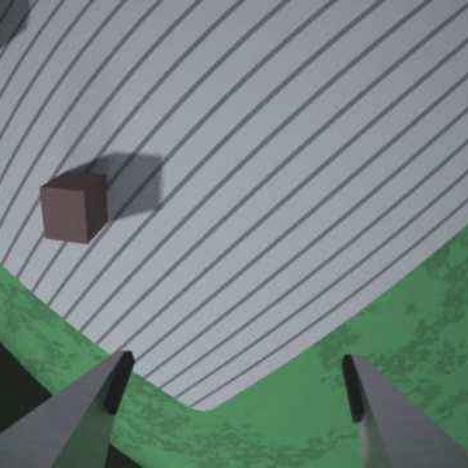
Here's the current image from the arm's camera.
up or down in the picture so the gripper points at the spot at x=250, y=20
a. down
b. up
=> b. up
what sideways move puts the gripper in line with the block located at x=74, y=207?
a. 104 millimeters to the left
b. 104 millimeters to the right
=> a. 104 millimeters to the left
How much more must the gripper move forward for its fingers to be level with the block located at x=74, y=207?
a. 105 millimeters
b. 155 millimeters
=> a. 105 millimeters
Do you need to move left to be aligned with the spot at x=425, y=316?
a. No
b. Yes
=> a. No
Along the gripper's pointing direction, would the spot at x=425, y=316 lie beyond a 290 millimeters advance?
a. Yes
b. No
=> b. No
